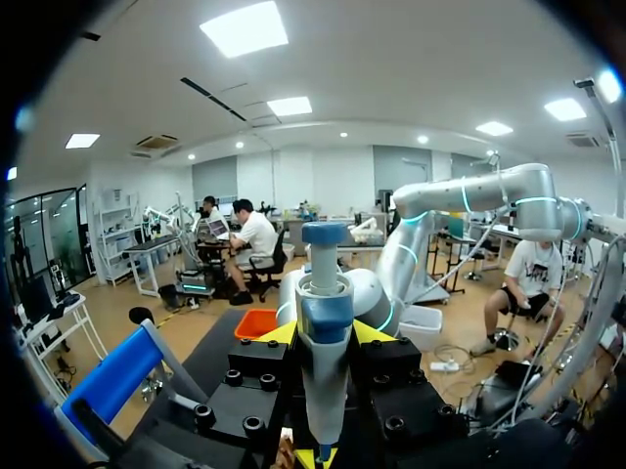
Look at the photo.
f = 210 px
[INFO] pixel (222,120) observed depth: 270 cm.
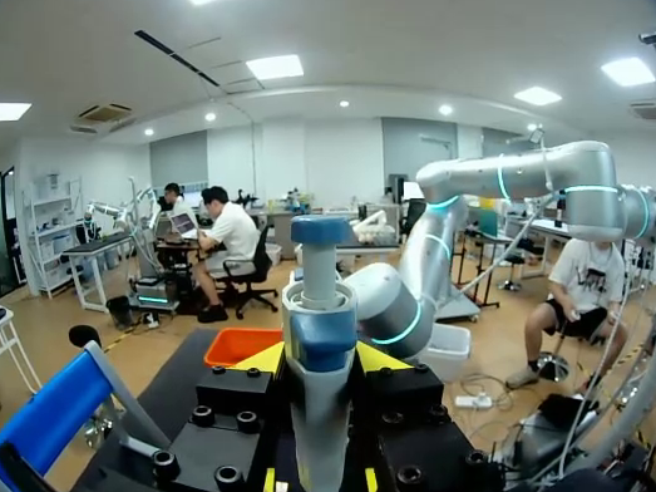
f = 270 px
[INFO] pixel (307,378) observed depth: 8 cm.
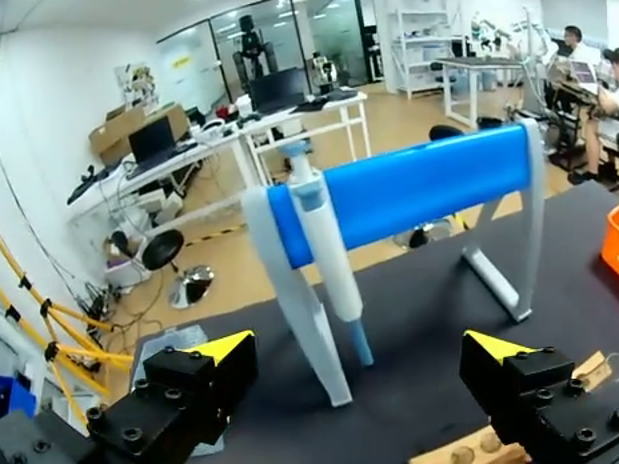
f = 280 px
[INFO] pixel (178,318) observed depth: 160 cm.
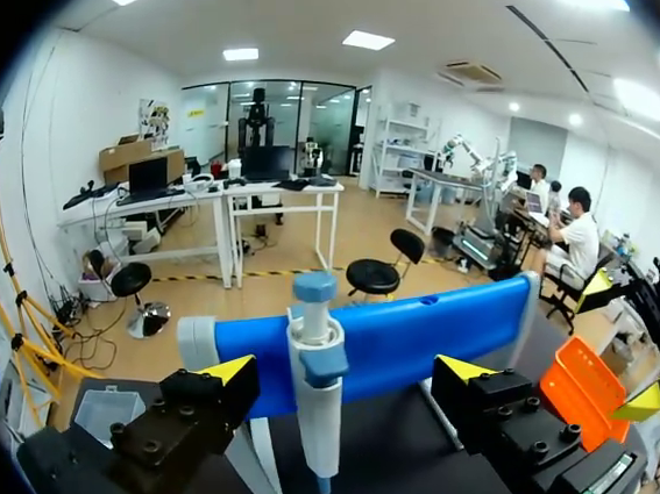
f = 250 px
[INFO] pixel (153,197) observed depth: 134 cm.
